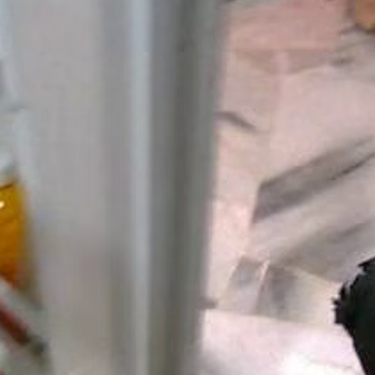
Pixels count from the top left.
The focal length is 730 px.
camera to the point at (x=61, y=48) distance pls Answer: about 39.5cm
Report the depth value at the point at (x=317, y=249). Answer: about 121.2cm
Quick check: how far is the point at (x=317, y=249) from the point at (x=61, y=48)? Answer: about 87.9cm
